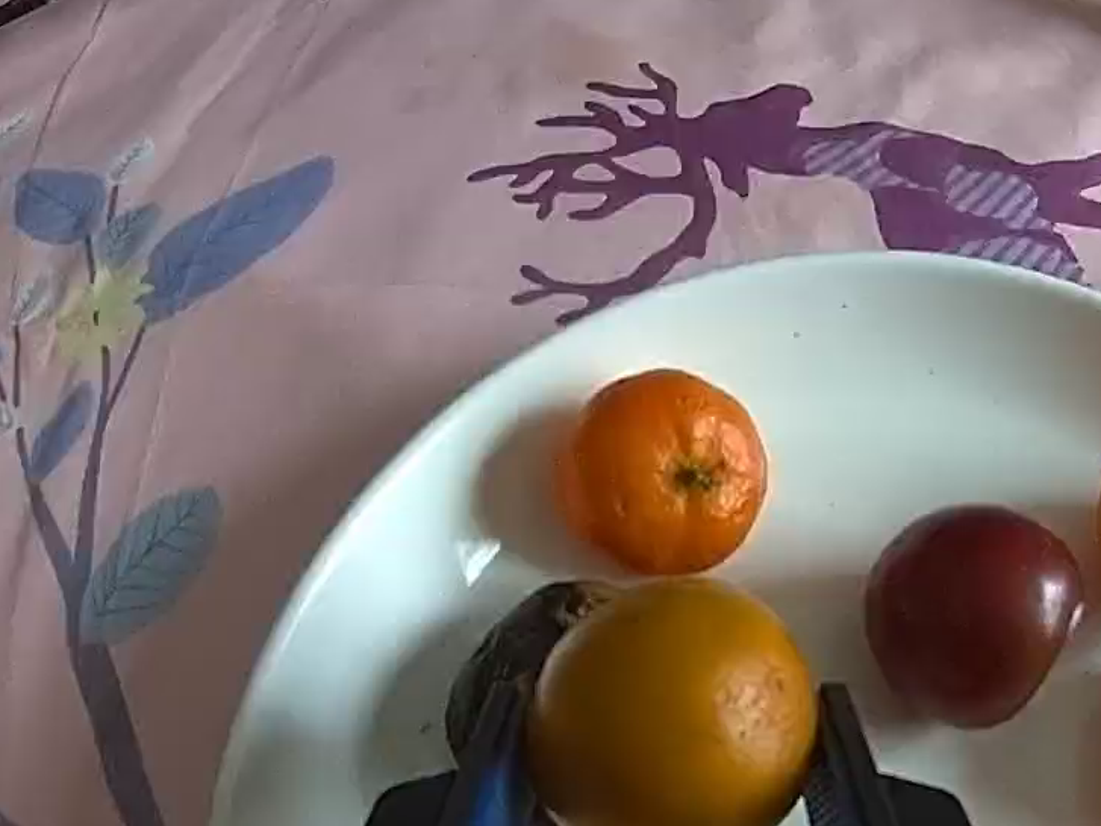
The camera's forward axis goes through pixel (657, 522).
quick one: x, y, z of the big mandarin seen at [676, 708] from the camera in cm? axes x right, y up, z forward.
(0.1, -2.7, 10.1)
